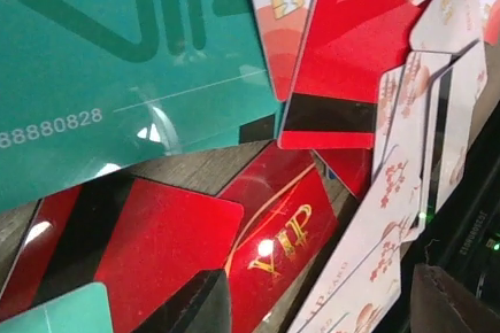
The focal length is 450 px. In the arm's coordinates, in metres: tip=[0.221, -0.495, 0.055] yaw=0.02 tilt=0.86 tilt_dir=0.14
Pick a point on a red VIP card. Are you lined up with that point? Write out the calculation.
Red VIP card: pixel (138, 235)
Going straight down, the gripper lands at: (206, 228)
Offset right in the picture ≈ -0.018 m
Offset up in the picture ≈ 0.007 m
Picture right, in the arm's axes = (cos(yaw), sin(yaw)) = (cos(0.02), sin(0.02)) = (1.000, 0.020)
Picture up, in the arm's axes = (-sin(yaw), cos(yaw)) = (-0.020, 1.000)
Move = offset right · picture right + offset up · picture up = -0.018 · (1.000, 0.020) + 0.007 · (-0.020, 1.000) = (-0.018, 0.007) m
Goal = tip + move = (0.221, -0.495) + (-0.018, 0.007) = (0.203, -0.488) m
Distance to move = √((-0.018)² + 0.007²) = 0.019 m
Lined up (within 0.02 m)? 0.019 < 0.02, so yes
